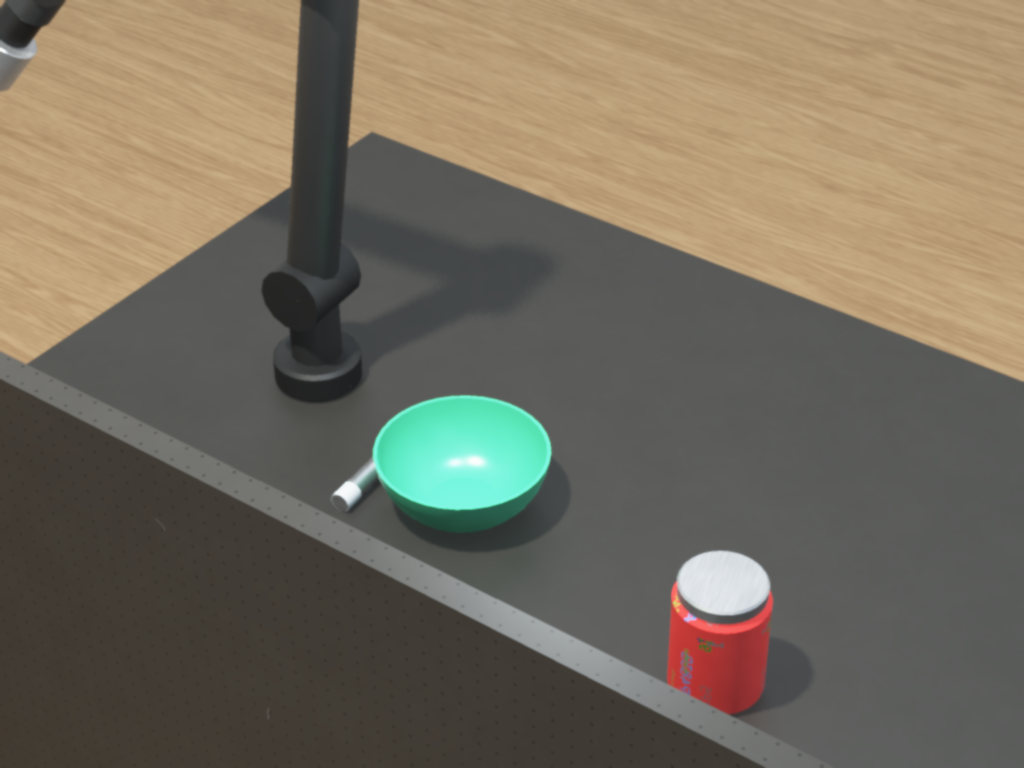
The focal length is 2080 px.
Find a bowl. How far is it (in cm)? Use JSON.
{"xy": [462, 462], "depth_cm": 207.7}
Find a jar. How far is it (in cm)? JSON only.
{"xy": [720, 630], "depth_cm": 175.1}
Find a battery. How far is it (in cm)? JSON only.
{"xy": [355, 486], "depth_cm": 203.3}
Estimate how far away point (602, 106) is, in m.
4.098
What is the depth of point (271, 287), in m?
2.107
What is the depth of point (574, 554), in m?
1.984
